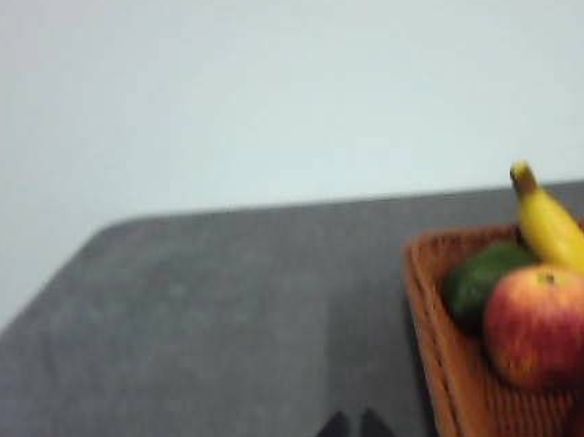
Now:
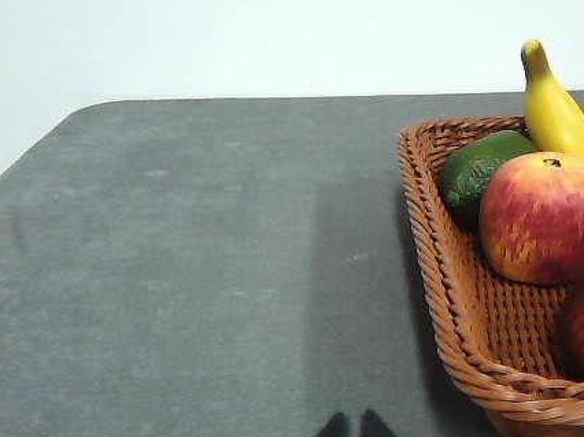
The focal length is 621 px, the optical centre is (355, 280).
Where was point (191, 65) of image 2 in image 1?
[206, 180]
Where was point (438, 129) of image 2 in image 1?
[439, 241]
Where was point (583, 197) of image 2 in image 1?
[578, 312]
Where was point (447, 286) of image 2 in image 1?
[454, 409]
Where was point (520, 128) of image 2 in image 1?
[515, 237]
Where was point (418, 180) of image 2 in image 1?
[422, 294]
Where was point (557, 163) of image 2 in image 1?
[552, 280]
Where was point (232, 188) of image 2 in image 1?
[248, 301]
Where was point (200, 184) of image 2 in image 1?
[218, 298]
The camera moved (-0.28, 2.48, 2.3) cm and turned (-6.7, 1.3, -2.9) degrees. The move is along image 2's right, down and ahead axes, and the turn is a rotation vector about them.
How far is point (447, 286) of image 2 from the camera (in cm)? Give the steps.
In image 1: (454, 409)
Lens distortion: small
With the camera's turn undone = (454, 409) rotated by (6.7, -1.3, 2.9) degrees = (433, 339)
Disparity in y = 339 − 286 = 53 px
Pixels from centre = 339 − 280 = 59 px
Depth = (focal length × move down − pixels from centre × move ahead) ÷ disparity = (621 × 2.48 − 59 × 2.3) ÷ 53 = (1540.08 − 135.7) ÷ 53 = 1404.38 ÷ 53 = 26.5 cm
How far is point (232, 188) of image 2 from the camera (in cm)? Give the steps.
In image 1: (248, 301)
Lens distortion: small
With the camera's turn undone = (248, 301) rotated by (6.7, -1.3, 2.9) degrees = (234, 222)
Disparity in y = 222 − 188 = 34 px
Pixels from centre = 222 − 280 = -58 px
Depth = (focal length × move down − pixels from centre × move ahead) ÷ disparity = (621 × 2.48 − (-58) × 2.3) ÷ 34 = (1540.08 − (-133.4)) ÷ 34 = 1673.48 ÷ 34 = 49.2 cm
